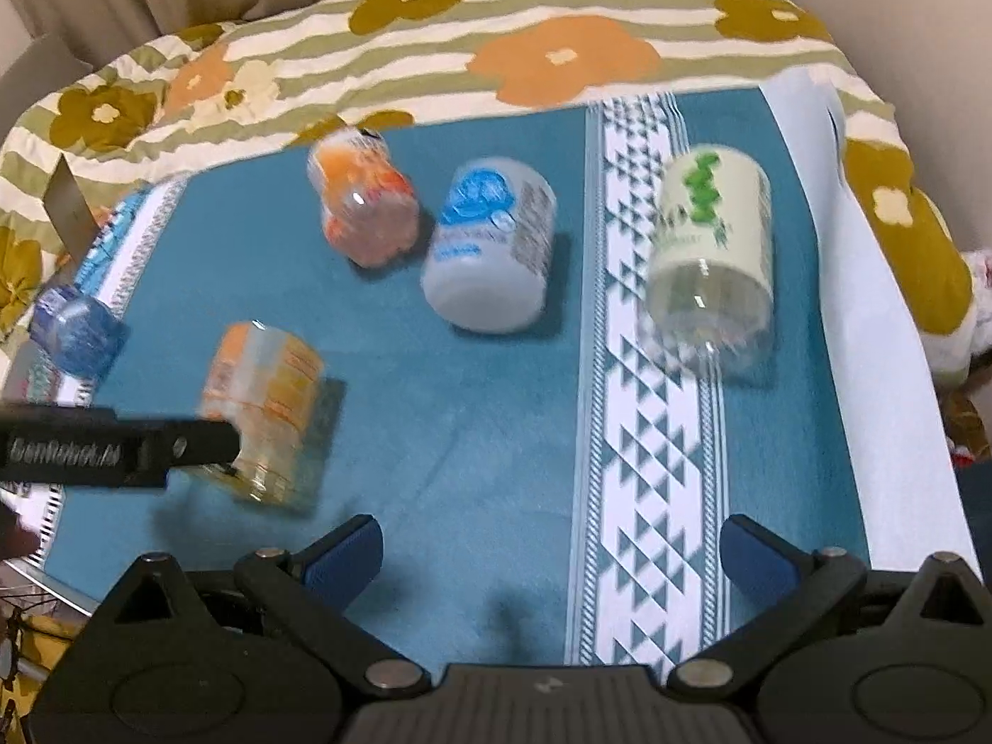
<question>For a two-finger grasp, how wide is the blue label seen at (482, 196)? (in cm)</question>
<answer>Looks like 3.8 cm.</answer>
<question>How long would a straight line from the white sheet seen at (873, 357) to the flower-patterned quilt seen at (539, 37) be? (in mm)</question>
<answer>approx 797 mm</answer>
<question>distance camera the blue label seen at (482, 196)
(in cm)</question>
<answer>It's 24.7 cm away.</answer>
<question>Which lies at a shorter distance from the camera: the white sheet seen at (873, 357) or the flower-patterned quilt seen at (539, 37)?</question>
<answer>The white sheet is nearer.</answer>
